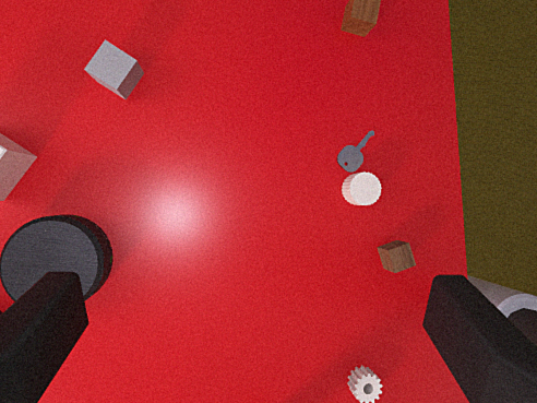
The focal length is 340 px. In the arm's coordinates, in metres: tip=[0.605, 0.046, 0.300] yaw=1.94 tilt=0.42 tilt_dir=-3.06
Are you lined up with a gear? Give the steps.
Gear: pixel (365, 384)
Going straight down, the gripper lands at: (227, 228)
Error right in the picture ≈ 0.141 m
Error up in the picture ≈ -0.157 m
Picture right, in the arm's axes = (cos(yaw), sin(yaw)) = (cos(1.94), sin(1.94)) = (-0.361, 0.933)
Picture up, in the arm's axes = (-sin(yaw), cos(yaw)) = (-0.933, -0.361)
Move = error right × picture right + error up × picture up = 0.141 × (-0.361, 0.933) + (-0.157) × (-0.933, -0.361) = (0.096, 0.188) m
Goal = tip + move = (0.605, 0.046) + (0.096, 0.188) = (0.701, 0.234) m
Distance to move = √(0.096² + 0.188²) = 0.211 m
Lined up (within 0.02 m)? 0.211 ≥ 0.02, so no
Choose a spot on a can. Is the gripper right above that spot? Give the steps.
Can: pixel (56, 252)
Going straight down, the gripper lands at: (227, 228)
Error right in the picture ≈ -0.148 m
Error up in the picture ≈ -0.017 m
Picture right, in the arm's axes = (cos(yaw), sin(yaw)) = (cos(1.94), sin(1.94)) = (-0.361, 0.933)
Picture up, in the arm's axes = (-sin(yaw), cos(yaw)) = (-0.933, -0.361)
Move = error right × picture right + error up × picture up = -0.148 × (-0.361, 0.933) + (-0.017) × (-0.933, -0.361) = (0.069, -0.132) m
Goal = tip + move = (0.605, 0.046) + (0.069, -0.132) = (0.674, -0.086) m
Distance to move = √(0.069² + (-0.132)²) = 0.149 m
Lined up (within 0.02 m)? 0.149 ≥ 0.02, so no
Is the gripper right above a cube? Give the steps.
Cube: pixel (115, 70)
Going straight down, the gripper lands at: (227, 228)
Error right in the picture ≈ -0.105 m
Error up in the picture ≈ 0.146 m
Picture right, in the arm's axes = (cos(yaw), sin(yaw)) = (cos(1.94), sin(1.94)) = (-0.361, 0.933)
Picture up, in the arm's axes = (-sin(yaw), cos(yaw)) = (-0.933, -0.361)
Move = error right × picture right + error up × picture up = -0.105 × (-0.361, 0.933) + 0.146 × (-0.933, -0.361) = (-0.098, -0.151) m
Goal = tip + move = (0.605, 0.046) + (-0.098, -0.151) = (0.507, -0.105) m
Distance to move = √((-0.098)² + (-0.151)²) = 0.180 m
Lined up (within 0.02 m)? 0.180 ≥ 0.02, so no
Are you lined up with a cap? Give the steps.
Cap: pixel (361, 189)
Going straight down, the gripper lands at: (227, 228)
Error right in the picture ≈ 0.135 m
Error up in the picture ≈ 0.041 m
Picture right, in the arm's axes = (cos(yaw), sin(yaw)) = (cos(1.94), sin(1.94)) = (-0.361, 0.933)
Picture up, in the arm's axes = (-sin(yaw), cos(yaw)) = (-0.933, -0.361)
Move = error right × picture right + error up × picture up = 0.135 × (-0.361, 0.933) + 0.041 × (-0.933, -0.361) = (-0.087, 0.111) m
Goal = tip + move = (0.605, 0.046) + (-0.087, 0.111) = (0.518, 0.157) m
Distance to move = √((-0.087)² + 0.111²) = 0.141 m
Lined up (within 0.02 m)? 0.141 ≥ 0.02, so no
